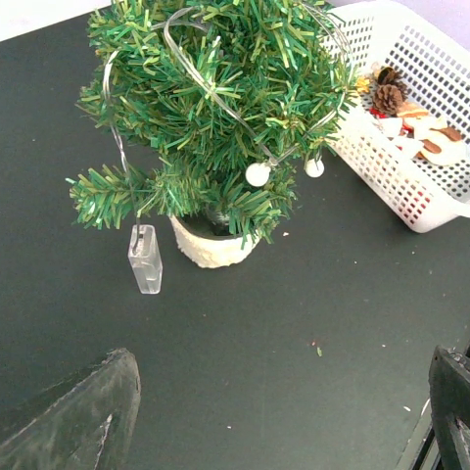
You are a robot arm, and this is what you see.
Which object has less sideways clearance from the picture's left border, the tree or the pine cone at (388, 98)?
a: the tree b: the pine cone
a
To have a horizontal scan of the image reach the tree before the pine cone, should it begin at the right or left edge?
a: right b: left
b
